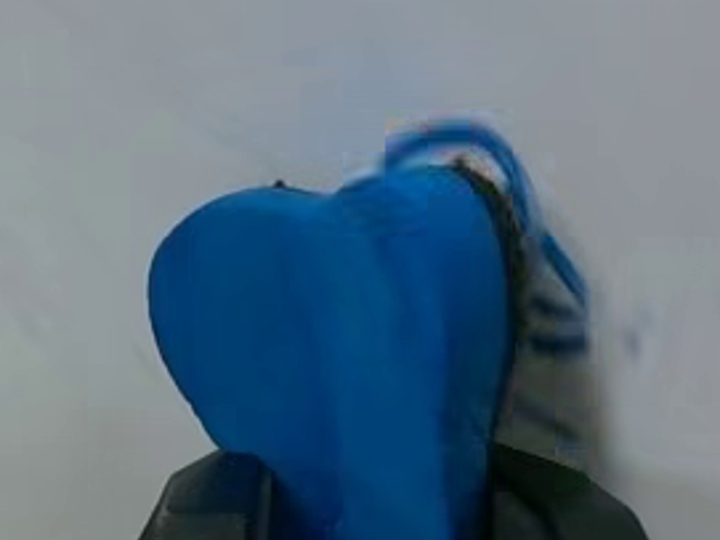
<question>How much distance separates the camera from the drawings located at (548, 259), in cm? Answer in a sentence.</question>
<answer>The drawings located at (548, 259) appears at a camera distance of 10.5 centimeters.</answer>
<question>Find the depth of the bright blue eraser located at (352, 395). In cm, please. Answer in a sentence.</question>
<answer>In camera coordinates, the bright blue eraser located at (352, 395) has a depth of 8.3 centimeters.</answer>
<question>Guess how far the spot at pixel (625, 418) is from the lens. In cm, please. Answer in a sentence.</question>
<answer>Measured from the camera, the spot at pixel (625, 418) is 10.6 centimeters away.</answer>
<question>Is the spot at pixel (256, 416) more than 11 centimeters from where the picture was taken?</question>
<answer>no</answer>
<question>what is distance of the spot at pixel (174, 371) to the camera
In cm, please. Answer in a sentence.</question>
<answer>From the lens, the spot at pixel (174, 371) is about 9.4 centimeters away.</answer>
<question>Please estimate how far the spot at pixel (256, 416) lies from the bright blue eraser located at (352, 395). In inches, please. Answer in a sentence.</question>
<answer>The distance separating the spot at pixel (256, 416) and the bright blue eraser located at (352, 395) is roughly 0.4 inches.</answer>
